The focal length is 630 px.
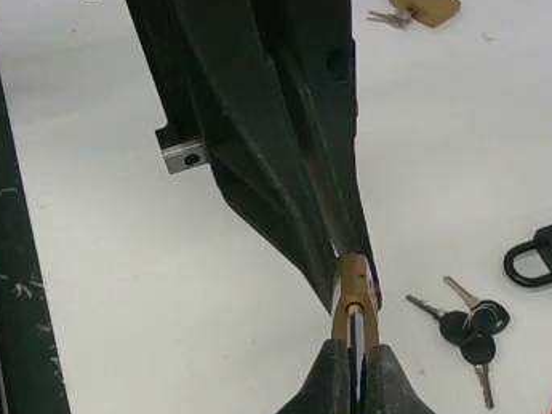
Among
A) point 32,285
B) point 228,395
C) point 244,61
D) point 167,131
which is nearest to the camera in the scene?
point 244,61

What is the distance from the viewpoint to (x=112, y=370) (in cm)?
45.1

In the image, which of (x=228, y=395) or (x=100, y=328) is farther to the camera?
(x=100, y=328)

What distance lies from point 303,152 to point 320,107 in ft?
0.051

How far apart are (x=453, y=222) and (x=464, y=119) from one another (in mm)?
135

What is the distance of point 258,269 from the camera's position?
0.501 meters

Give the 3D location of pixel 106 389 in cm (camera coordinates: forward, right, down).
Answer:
(44.2, -11.7, 12.7)

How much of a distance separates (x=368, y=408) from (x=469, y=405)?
0.360 meters

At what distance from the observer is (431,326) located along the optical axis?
46.2 cm

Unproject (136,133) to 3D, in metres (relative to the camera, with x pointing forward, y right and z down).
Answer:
(0.604, -0.124, -0.065)

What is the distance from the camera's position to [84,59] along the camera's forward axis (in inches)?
26.52

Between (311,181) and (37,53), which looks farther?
(37,53)

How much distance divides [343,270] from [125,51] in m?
0.546

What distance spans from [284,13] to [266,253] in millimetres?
334

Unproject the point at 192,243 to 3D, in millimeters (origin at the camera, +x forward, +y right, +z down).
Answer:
(520, -66, 31)

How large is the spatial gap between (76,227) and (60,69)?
0.203 m

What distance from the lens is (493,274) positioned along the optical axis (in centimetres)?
49.2

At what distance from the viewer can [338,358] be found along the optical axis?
127mm

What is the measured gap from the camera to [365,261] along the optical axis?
0.642 feet

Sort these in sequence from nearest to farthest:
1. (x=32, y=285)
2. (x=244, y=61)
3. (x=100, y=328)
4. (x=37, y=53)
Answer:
(x=244, y=61) < (x=100, y=328) < (x=32, y=285) < (x=37, y=53)

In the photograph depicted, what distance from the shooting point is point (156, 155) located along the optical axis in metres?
0.584

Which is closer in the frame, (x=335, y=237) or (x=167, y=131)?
(x=335, y=237)

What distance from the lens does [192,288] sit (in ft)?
1.615
